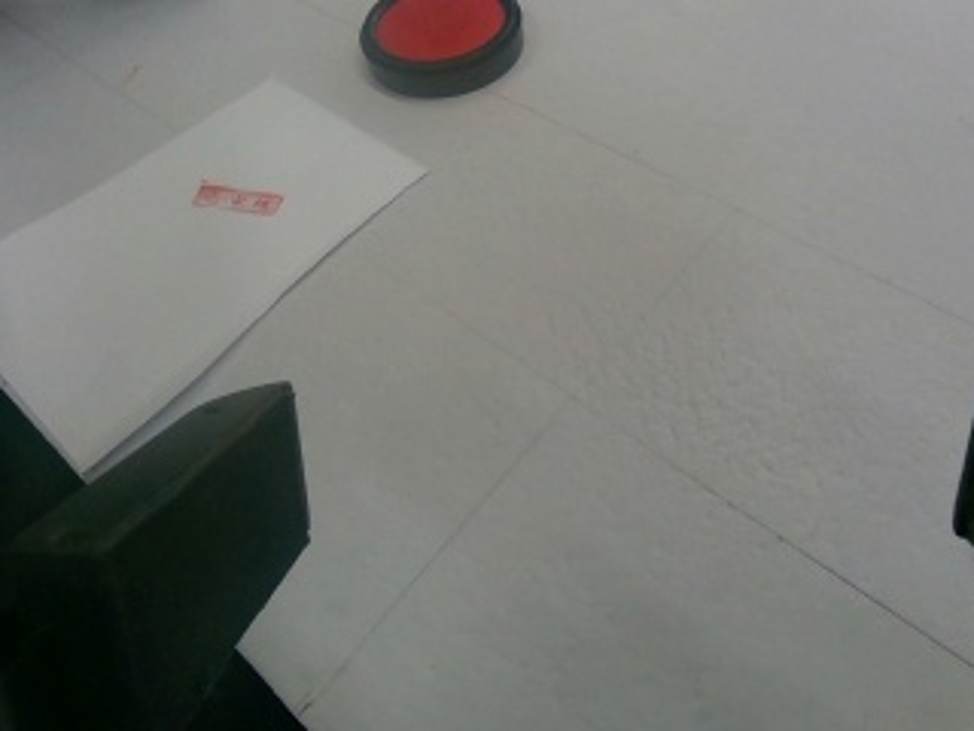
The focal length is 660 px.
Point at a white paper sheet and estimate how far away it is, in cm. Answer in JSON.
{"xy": [105, 303], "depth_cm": 22.7}
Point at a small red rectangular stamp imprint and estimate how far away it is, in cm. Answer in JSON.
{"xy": [217, 196], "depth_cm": 25.0}
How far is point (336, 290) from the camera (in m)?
0.224
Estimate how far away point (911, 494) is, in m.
0.175
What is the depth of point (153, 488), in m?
0.062
